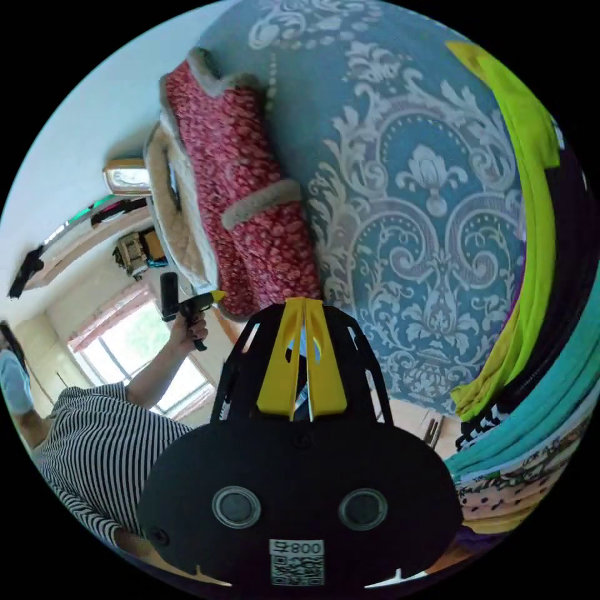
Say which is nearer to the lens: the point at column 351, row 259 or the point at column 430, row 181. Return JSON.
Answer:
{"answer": "point at column 430, row 181"}
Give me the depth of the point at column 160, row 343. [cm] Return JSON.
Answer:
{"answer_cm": 277.4}
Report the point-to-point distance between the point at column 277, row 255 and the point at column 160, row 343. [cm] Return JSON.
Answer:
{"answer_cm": 392.3}
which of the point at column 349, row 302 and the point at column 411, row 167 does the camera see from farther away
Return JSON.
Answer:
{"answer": "point at column 349, row 302"}
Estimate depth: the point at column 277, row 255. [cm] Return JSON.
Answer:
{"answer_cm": 20.1}
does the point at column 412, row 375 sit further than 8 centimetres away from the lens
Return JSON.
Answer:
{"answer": true}
